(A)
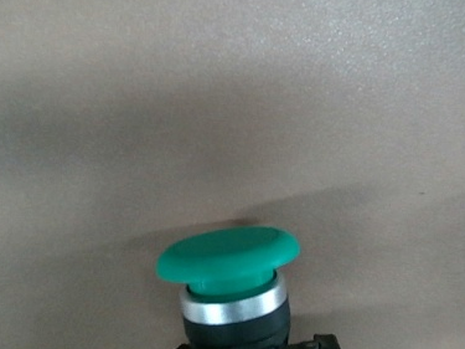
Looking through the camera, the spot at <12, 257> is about 16 cm away.
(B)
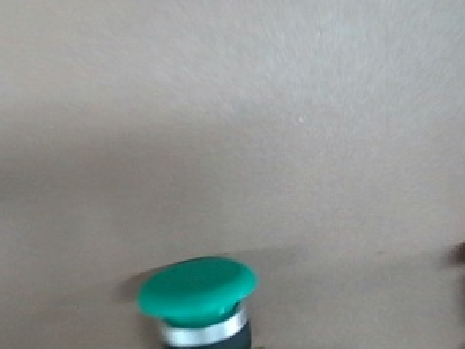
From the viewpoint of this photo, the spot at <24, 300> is 20 cm away.
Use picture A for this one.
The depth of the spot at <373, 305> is 16 cm.
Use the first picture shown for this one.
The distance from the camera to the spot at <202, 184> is 15 cm.
